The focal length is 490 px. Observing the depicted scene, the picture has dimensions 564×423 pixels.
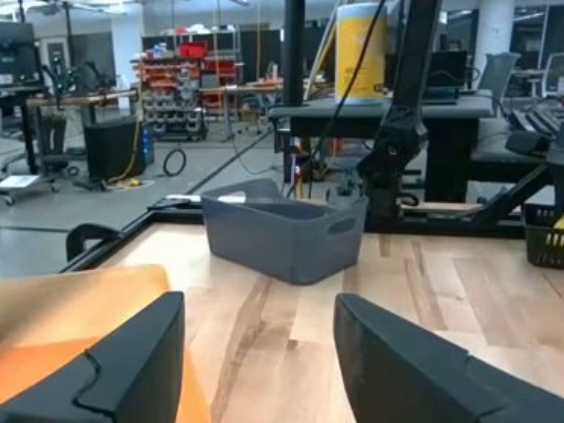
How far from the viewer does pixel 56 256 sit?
247.7 cm

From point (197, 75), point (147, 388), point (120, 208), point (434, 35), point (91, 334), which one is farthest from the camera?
point (197, 75)

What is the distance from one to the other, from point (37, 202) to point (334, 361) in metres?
3.441

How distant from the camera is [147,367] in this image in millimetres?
70

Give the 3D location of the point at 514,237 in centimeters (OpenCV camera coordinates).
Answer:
(33.5, 3.9, 76.6)

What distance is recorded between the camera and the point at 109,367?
67 mm

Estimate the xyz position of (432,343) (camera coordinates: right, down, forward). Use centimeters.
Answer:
(2.4, 2.1, 8.2)

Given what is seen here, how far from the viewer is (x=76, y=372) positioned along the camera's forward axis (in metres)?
0.065

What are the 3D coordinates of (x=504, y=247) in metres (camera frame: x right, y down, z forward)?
(0.304, 0.051, 0.726)

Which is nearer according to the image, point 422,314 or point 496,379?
point 496,379

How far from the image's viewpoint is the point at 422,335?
8.5cm

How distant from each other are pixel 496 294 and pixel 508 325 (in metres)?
0.067

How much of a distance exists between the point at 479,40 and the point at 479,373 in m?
4.676

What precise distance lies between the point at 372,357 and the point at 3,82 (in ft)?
12.984

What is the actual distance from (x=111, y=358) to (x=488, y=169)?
1.143 metres

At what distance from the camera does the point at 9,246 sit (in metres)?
2.614

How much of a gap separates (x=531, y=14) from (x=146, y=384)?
16.011ft

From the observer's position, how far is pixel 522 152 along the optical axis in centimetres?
69.8

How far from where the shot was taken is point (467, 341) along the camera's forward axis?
49.7 cm

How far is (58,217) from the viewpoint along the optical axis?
305.6 centimetres

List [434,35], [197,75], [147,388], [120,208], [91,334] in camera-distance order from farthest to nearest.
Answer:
[197,75] → [120,208] → [434,35] → [91,334] → [147,388]

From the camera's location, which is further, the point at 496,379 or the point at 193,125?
the point at 193,125

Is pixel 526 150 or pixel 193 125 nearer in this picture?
pixel 526 150
